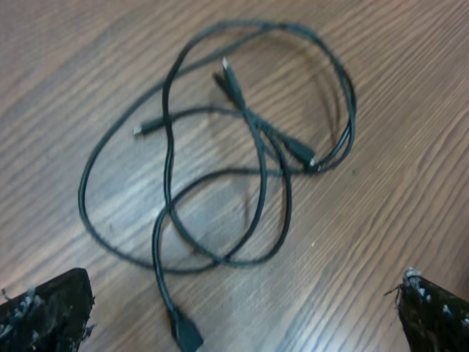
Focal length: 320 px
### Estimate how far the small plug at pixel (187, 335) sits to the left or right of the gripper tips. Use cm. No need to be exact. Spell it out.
Left four centimetres.

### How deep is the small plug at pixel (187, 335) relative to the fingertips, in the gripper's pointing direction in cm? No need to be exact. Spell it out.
Eight centimetres.

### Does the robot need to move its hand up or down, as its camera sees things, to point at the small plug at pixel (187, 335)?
Down.

